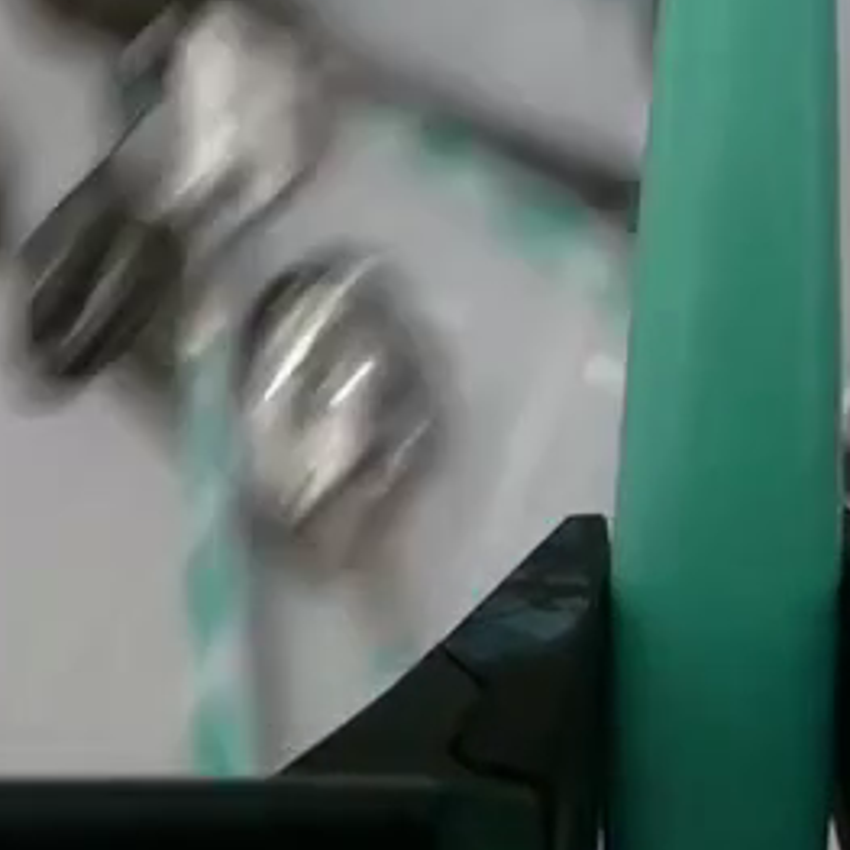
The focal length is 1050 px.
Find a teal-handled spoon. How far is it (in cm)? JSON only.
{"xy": [722, 279], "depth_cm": 8.8}
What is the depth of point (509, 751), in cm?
6.0
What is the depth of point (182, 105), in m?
0.239
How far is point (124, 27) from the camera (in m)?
0.244
